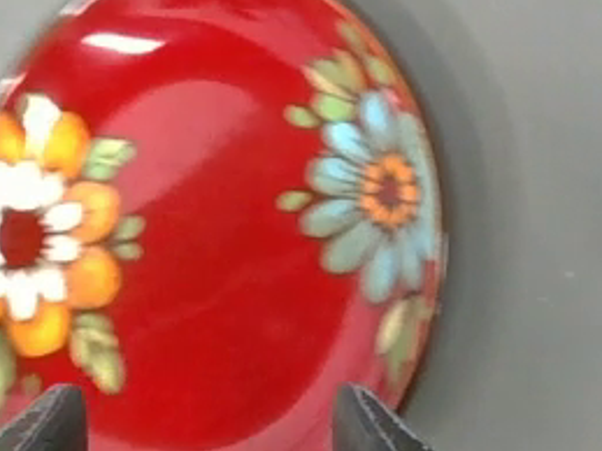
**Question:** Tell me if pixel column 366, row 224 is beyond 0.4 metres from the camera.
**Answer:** no

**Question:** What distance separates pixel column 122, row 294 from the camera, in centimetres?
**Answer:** Its depth is about 25.9 centimetres.

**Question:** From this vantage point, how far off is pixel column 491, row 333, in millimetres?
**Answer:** Approximately 215 millimetres.

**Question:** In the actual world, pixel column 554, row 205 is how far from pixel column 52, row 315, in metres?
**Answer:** Estimated: 0.147 metres.

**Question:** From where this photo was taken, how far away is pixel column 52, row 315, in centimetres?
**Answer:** I'd say 26.9 centimetres.

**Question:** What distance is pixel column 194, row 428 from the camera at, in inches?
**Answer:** Roughly 9.5 inches from the viewpoint.

